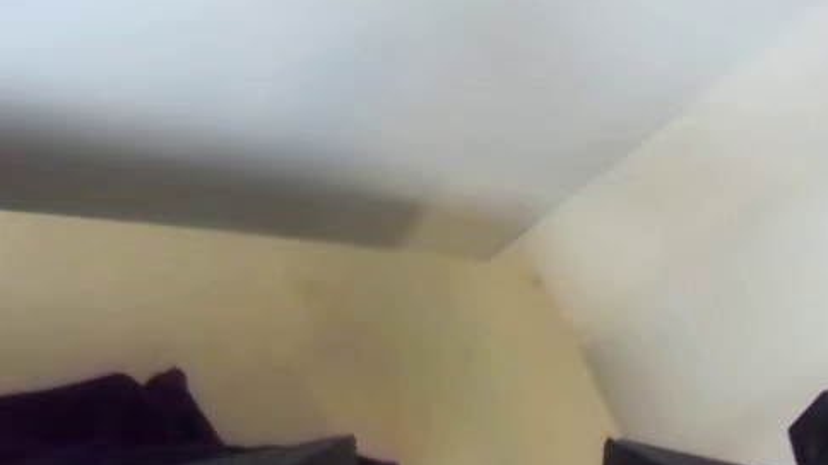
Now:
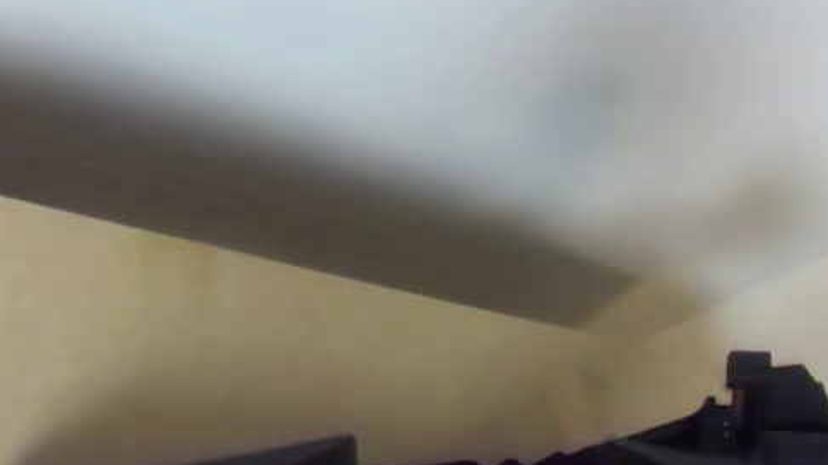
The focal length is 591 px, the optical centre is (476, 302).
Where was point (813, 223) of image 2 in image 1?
[596, 120]
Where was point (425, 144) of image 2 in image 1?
[131, 96]
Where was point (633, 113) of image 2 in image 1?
[336, 19]
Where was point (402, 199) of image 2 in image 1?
[131, 162]
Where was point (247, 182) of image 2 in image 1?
out of view
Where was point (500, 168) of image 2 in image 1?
[215, 108]
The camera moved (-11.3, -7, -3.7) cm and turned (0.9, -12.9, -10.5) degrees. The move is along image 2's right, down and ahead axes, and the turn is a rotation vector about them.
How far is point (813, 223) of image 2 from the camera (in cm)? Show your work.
In image 1: (596, 120)
Lens distortion: too large to triangulate
Depth by eye ~ 73.4 cm
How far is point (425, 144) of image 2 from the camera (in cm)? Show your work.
In image 1: (131, 96)
Lens distortion: too large to triangulate
Depth by eye ~ 51.4 cm
